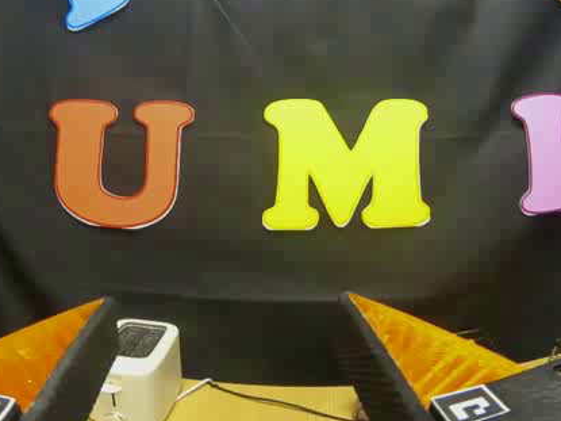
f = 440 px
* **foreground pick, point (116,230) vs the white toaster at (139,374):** white toaster at (139,374)
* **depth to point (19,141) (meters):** 0.830
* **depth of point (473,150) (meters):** 0.869
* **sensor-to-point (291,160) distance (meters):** 0.835
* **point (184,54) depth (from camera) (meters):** 0.807
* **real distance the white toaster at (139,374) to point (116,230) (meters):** 0.402
